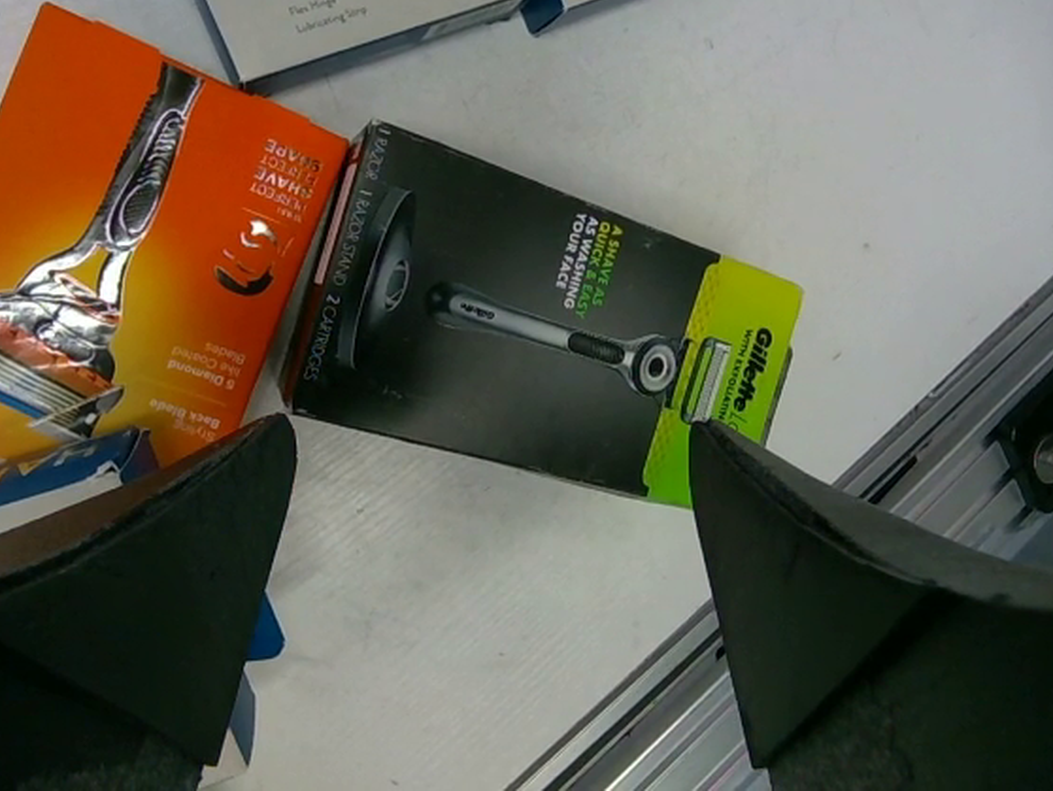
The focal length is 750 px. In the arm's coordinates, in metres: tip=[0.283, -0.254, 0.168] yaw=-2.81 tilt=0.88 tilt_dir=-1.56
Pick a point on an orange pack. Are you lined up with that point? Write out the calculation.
Orange pack: at (127, 244)
Where the gripper would land if lowered vertically: (397, 379)
Error right in the image ~ -0.081 m
Error up in the image ~ 0.043 m
Image right, in the arm's axes = (cos(yaw), sin(yaw)) = (cos(-2.81), sin(-2.81)) = (-0.946, -0.326)
Image up, in the arm's axes = (-sin(yaw), cos(yaw)) = (0.326, -0.946)
Move = error right * image right + error up * image up = -0.081 * (-0.946, -0.326) + 0.043 * (0.326, -0.946) = (0.091, -0.014) m
New position = tip + move = (0.283, -0.254) + (0.091, -0.014) = (0.374, -0.268) m
Distance to move = sqrt(0.091**2 + (-0.014)**2) = 0.092 m
Lined up (within 0.02 m)? 0.092 >= 0.02, so no
